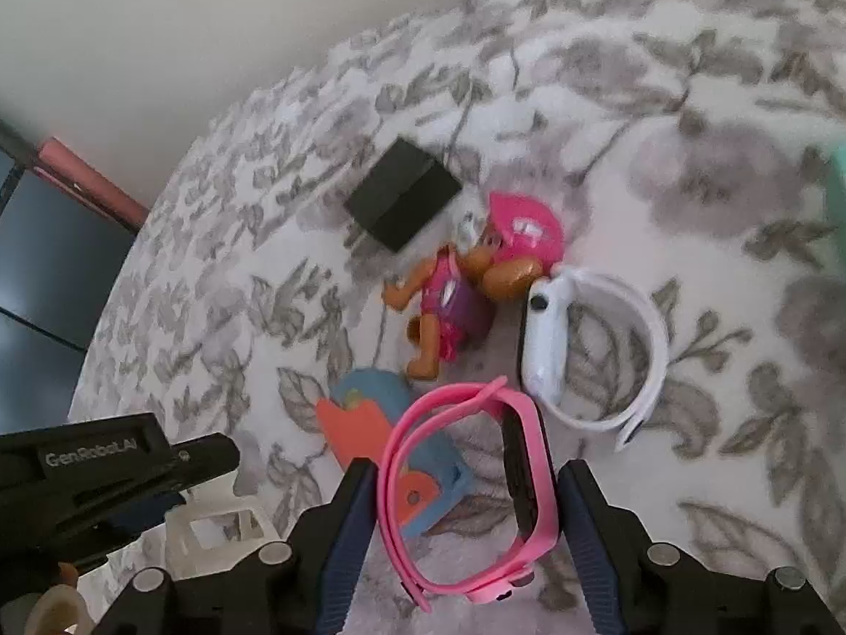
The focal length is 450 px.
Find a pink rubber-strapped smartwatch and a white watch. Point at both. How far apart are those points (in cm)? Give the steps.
Pink rubber-strapped smartwatch: pixel (526, 447), depth ≈ 11.6 cm
White watch: pixel (550, 296), depth ≈ 13.9 cm
Offset across the image ≈ 4.4 cm
Depth offset = 13.9 - 11.6 = 2.3 cm
Straight-line distance = sqrt(offset across the image^2 + depth offset^2) = sqrt(4.4^2 + 2.3^2) = 5.0 cm
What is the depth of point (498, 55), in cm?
26.2
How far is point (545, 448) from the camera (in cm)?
11.6
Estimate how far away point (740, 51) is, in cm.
16.7
